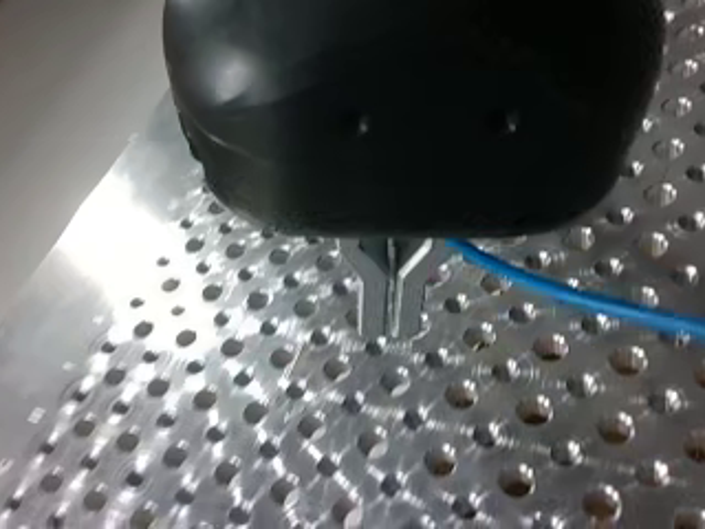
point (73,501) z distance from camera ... 20.6 cm
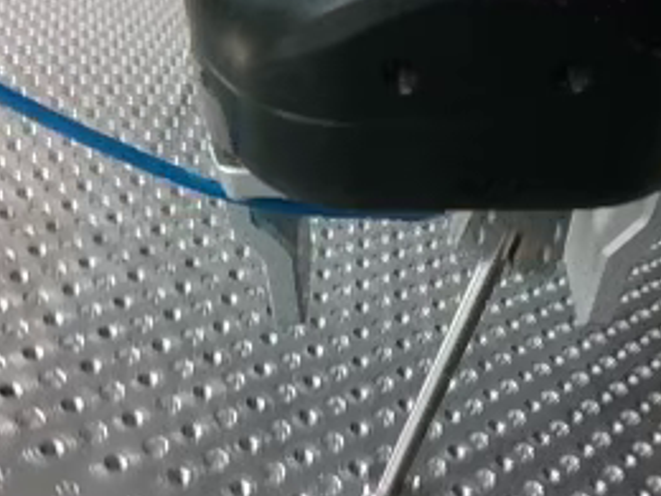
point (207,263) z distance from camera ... 35.8 cm
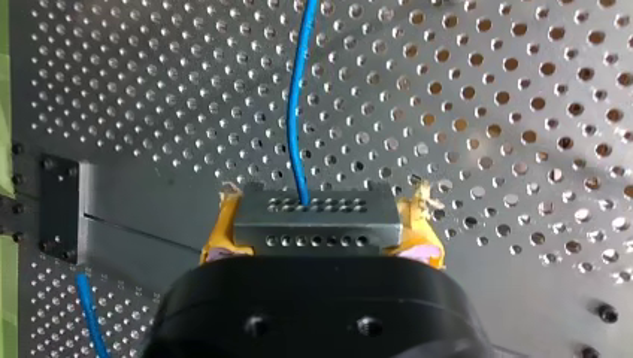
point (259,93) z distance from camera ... 32.9 cm
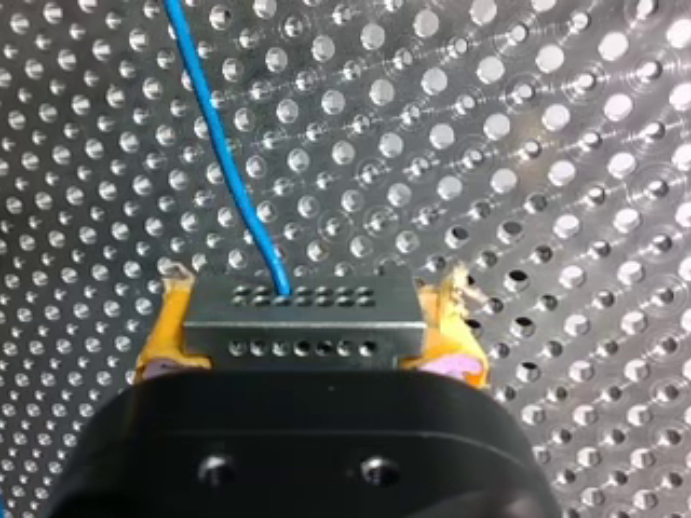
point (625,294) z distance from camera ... 25.0 cm
